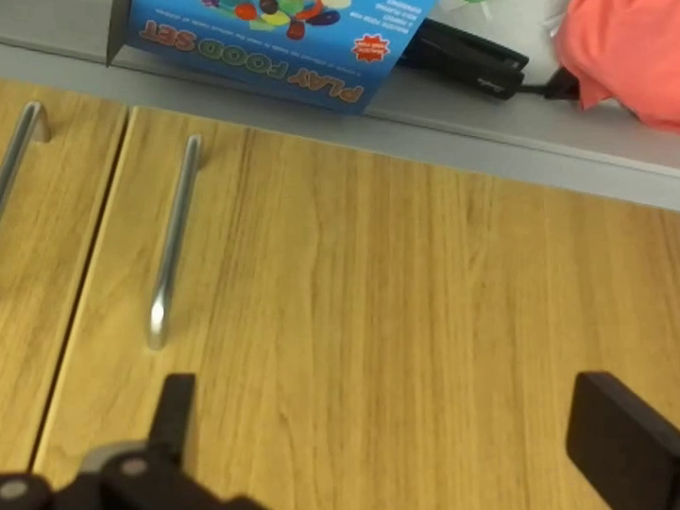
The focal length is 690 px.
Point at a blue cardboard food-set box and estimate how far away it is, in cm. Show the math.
Position in the image: (280, 36)
Opposite edges: (110, 42), (409, 42)
Apparent size = 409 − 110 = 299 px
Real size ≈ 30.6 cm
Distance = focal length × real size ÷ apparent size = 690 × 30.6 ÷ 299 = 70.6 cm
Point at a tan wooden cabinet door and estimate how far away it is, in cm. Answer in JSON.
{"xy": [412, 281], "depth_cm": 33.9}
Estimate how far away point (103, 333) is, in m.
0.304
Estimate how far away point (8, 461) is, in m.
0.272
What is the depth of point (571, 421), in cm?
16.0
